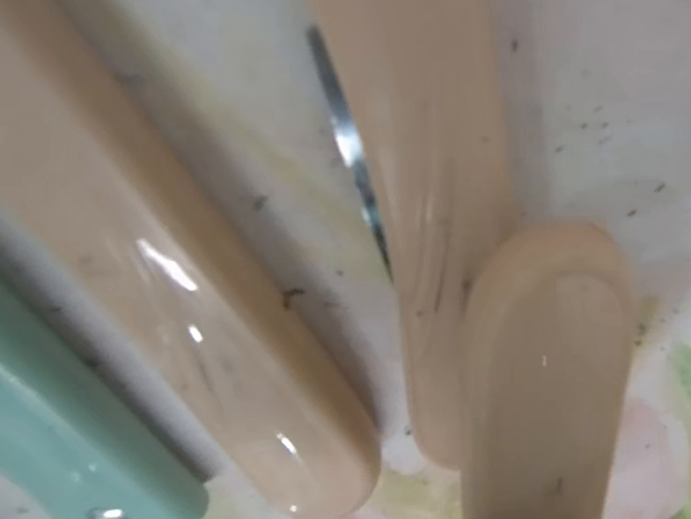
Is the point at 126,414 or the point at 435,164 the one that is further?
the point at 126,414

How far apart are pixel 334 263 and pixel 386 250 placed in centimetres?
1.1

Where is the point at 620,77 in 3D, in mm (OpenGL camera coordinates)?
(39, 25, -78)

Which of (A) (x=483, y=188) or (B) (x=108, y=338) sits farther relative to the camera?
(B) (x=108, y=338)

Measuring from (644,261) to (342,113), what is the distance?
57mm

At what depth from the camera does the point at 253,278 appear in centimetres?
9.6

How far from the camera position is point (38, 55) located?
3.05 inches

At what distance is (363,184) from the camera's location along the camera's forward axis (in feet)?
0.283

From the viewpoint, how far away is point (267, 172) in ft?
0.303

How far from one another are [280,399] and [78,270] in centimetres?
3.3

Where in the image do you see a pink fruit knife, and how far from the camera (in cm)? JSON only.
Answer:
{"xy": [546, 392], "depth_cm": 7.5}

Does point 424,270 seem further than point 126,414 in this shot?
No

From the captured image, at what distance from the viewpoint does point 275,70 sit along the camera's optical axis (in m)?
0.084

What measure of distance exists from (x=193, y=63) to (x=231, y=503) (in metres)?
0.087

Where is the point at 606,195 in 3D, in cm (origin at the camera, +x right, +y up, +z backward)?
(4.2, 1.0, -8.8)

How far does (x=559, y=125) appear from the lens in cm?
8.3

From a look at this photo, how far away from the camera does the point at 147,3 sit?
0.081 m

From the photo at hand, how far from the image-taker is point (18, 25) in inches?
3.00
